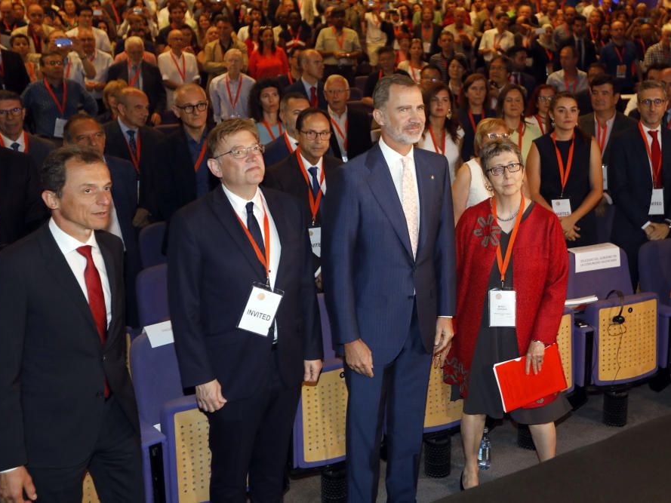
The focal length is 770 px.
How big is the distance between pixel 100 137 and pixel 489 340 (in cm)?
255

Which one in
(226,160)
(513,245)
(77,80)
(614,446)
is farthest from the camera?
(77,80)

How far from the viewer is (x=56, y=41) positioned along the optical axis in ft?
25.5

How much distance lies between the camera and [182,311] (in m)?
2.60

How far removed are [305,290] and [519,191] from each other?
3.38 ft

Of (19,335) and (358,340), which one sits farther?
(358,340)

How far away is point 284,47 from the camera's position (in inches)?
429

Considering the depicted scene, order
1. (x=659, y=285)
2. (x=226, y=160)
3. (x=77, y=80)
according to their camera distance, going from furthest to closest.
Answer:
(x=77, y=80) → (x=659, y=285) → (x=226, y=160)

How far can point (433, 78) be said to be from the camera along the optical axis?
24.3ft

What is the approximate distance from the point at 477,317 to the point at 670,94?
14.2ft

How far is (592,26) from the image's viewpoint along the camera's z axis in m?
12.7

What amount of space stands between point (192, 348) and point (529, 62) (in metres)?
9.51

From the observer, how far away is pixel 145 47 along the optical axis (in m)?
9.51

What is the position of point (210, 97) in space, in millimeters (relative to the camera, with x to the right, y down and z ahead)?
(-1269, -1560, 7741)

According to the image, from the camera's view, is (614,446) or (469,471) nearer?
(614,446)

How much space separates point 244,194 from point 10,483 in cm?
118

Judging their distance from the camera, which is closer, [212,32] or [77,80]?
[77,80]

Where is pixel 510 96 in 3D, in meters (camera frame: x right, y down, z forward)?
(1.21, -1.07, 5.28)

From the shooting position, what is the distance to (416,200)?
294 centimetres

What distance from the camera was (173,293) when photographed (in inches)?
103

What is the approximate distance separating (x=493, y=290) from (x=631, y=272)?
2.14 m

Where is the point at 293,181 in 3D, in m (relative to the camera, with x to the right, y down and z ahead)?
(-0.23, -0.39, 4.25)

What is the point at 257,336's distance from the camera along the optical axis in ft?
8.79
